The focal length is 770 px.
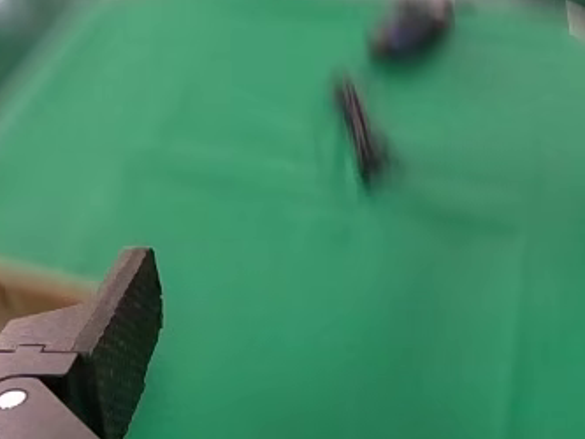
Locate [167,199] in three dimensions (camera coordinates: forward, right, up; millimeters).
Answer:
(606, -95, 15)

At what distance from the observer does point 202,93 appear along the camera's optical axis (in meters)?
0.682

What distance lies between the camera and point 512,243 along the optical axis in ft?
1.852

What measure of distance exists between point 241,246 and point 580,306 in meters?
0.250

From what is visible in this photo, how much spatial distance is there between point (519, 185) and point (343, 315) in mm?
186

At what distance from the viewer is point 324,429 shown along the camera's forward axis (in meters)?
0.483

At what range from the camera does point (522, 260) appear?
55.5 centimetres

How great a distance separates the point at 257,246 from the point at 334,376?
12.1 cm

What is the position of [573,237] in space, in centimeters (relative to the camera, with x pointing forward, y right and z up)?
(56.5, 21.4, -1.4)

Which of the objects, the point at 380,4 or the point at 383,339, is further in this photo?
the point at 380,4

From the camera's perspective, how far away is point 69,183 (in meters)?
0.621

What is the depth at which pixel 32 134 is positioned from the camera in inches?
25.95

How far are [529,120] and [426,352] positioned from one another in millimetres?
248

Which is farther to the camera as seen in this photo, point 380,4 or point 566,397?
point 380,4

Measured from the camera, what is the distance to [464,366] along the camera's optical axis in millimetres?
504

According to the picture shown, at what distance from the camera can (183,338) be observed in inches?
20.82

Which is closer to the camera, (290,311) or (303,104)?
(290,311)

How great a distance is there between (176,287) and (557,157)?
0.323 m

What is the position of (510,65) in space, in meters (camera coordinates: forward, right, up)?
(0.690, 0.201, 0.141)

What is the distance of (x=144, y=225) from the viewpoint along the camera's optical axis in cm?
59.2

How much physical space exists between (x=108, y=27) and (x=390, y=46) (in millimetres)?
270
